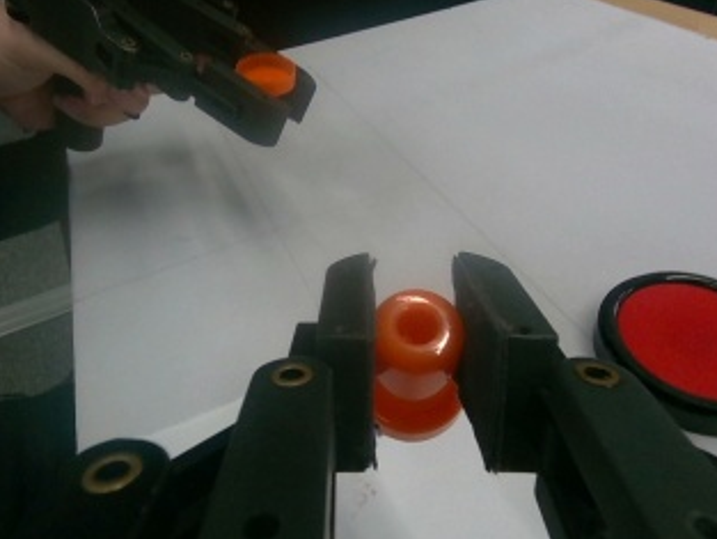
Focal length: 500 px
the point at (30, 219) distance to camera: 1257 mm
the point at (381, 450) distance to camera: 178 mm
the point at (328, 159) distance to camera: 319 mm
